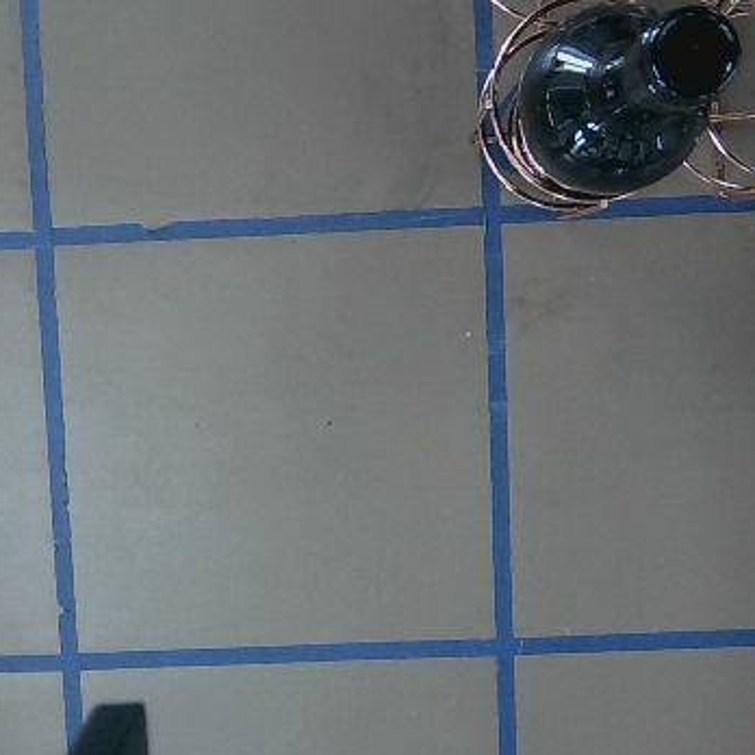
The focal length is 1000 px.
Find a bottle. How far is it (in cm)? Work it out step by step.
Position in the image: (602, 109)
Endpoints: (536, 48), (702, 131)
Size in pixels = √((702 − 536)² + (131 − 48)²) = 186 px
Physical size ≈ 7.1 cm
Distance = focal length × physical size / size in pixels = 1000 × 7.1 / 186 = 38.2 cm
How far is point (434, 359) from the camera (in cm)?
54.8
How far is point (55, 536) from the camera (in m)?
0.561
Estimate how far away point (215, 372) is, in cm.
55.2
